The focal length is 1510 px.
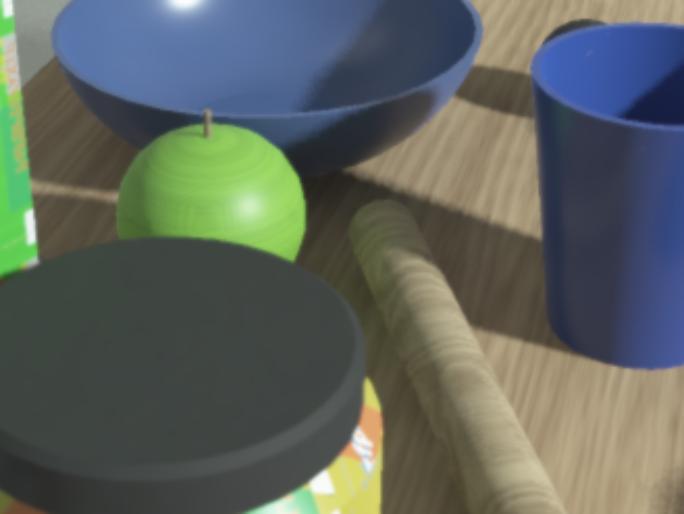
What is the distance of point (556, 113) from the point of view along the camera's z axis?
47.5cm

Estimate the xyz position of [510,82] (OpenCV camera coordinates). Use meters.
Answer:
(0.078, -0.081, 0.708)

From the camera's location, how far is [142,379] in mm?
286

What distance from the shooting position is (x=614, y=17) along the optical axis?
0.774m

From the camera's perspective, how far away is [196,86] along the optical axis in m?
0.686

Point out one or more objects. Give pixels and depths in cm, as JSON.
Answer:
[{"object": "bowl", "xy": [271, 50], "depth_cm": 70.3}, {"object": "cup", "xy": [651, 188], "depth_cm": 46.9}]

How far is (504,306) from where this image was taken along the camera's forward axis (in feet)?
1.791

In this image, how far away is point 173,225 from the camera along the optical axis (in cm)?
50.5

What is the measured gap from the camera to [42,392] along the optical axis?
11.09 inches

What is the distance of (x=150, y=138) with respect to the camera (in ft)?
1.898
